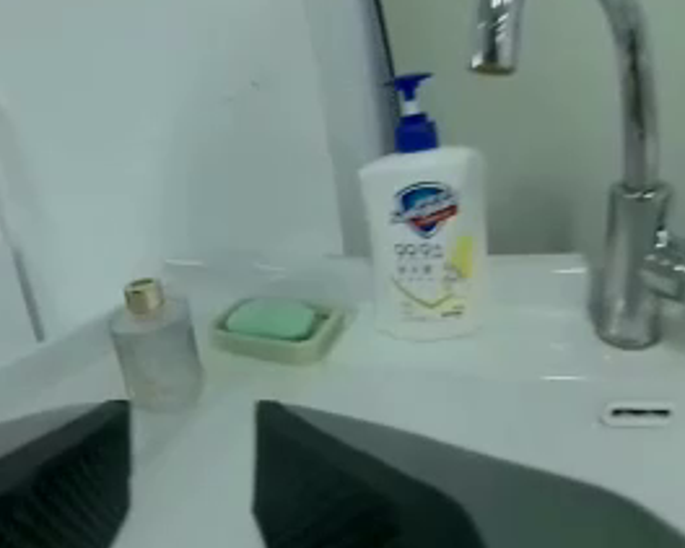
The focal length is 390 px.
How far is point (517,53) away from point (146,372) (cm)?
around 31.3 cm

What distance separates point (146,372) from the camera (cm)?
around 27.7 cm

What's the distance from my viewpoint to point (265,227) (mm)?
around 453 mm

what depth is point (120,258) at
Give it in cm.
around 61.8 cm

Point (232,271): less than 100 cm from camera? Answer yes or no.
yes

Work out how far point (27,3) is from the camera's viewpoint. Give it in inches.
around 19.8 in

